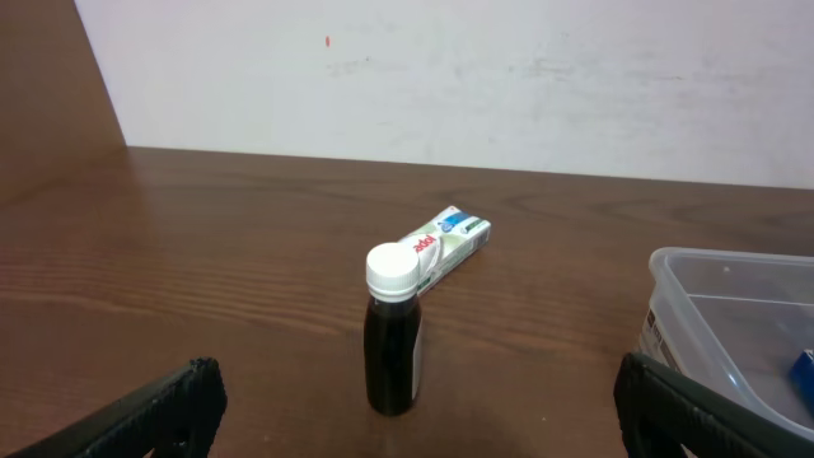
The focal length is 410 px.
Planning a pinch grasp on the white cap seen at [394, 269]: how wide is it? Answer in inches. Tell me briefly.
1 inch
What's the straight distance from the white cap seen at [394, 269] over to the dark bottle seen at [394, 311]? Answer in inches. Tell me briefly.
About 1 inch, straight-line.
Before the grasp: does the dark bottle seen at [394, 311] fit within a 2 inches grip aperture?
Yes.
